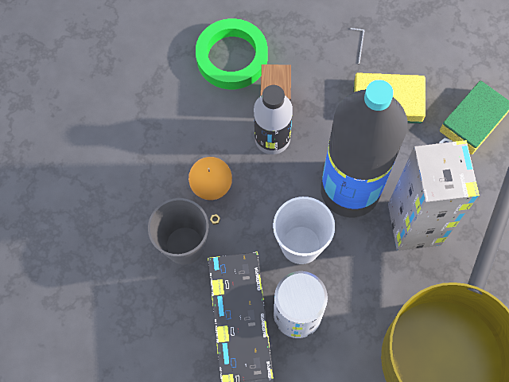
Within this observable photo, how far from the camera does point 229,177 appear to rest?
1114mm

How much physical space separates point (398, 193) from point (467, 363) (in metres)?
0.25

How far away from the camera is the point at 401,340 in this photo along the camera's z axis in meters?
1.07

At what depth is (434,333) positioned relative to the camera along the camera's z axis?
1073 millimetres

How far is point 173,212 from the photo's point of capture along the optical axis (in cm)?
108.0

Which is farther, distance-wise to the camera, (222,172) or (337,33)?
(337,33)

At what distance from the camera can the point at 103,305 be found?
109.6 cm

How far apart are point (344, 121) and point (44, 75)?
0.54 m

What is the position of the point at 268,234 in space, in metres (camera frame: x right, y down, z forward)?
(0.020, 0.062, 1.128)

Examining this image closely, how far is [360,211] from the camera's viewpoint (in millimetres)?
1111

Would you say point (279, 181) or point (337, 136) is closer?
point (337, 136)

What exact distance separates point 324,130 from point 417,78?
160mm

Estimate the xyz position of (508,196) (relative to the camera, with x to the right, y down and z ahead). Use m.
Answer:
(0.331, 0.007, 1.018)

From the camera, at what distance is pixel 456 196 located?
0.92 m

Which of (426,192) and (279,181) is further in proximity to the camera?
(279,181)

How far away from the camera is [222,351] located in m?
0.99

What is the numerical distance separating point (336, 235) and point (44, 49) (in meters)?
0.54

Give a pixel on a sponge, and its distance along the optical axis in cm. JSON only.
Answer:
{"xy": [475, 116], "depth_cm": 115.3}
